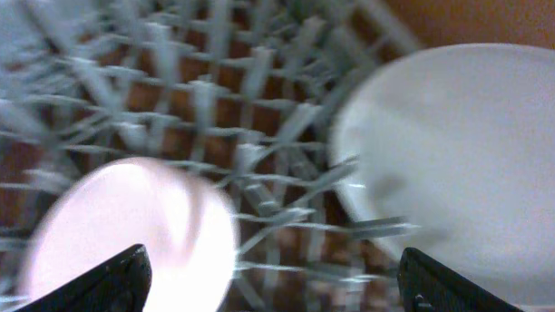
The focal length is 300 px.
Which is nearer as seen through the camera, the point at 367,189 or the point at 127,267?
the point at 127,267

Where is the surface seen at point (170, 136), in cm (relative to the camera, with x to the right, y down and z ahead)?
(-9.5, -1.7, 25.8)

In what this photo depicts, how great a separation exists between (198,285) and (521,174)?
26.3cm

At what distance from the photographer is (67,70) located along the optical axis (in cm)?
25.0

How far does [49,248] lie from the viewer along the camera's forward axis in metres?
0.160

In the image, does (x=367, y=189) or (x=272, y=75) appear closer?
(x=367, y=189)

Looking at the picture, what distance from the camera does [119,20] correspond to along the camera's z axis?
26.8 cm

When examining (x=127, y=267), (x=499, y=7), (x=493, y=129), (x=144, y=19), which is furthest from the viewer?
(x=144, y=19)

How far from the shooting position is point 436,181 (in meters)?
0.266

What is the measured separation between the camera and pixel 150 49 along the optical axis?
0.275 m

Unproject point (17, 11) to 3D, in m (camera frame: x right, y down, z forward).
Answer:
(-0.205, -0.114, 0.224)

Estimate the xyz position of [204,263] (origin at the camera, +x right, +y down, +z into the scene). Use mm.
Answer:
(-40, 59, 160)

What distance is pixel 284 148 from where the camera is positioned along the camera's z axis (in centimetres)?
28.2

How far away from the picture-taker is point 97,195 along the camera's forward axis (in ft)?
0.560

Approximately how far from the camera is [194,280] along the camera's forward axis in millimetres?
156

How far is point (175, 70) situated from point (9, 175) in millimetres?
156

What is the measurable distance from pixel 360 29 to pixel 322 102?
0.076 meters

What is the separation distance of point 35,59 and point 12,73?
0.021 m

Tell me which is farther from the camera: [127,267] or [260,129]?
[260,129]

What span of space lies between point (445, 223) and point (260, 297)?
0.563ft

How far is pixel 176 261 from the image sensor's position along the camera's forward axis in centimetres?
15.5

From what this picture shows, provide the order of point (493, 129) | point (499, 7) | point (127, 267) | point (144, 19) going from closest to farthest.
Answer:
1. point (127, 267)
2. point (499, 7)
3. point (493, 129)
4. point (144, 19)

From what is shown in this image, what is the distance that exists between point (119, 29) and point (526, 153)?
37.1 centimetres
